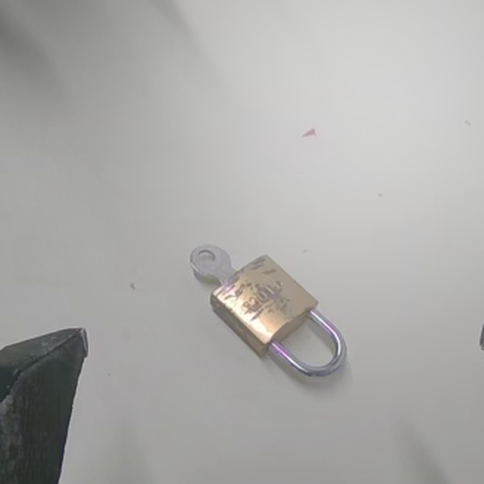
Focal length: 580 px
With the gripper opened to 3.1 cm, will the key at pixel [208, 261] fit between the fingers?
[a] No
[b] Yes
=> [b] Yes
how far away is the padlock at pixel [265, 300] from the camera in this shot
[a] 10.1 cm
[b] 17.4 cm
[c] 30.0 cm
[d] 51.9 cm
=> [b] 17.4 cm
